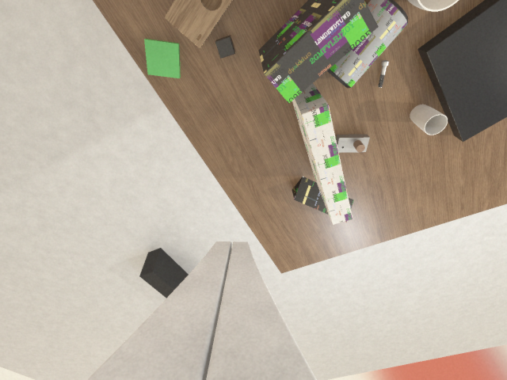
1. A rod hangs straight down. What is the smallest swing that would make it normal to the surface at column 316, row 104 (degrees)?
89 deg
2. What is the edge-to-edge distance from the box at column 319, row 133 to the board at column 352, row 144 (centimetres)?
1.9 centimetres
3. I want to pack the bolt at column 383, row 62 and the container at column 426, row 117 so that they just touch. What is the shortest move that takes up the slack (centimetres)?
8.9 centimetres
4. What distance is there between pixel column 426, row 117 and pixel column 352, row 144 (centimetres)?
13.6 centimetres
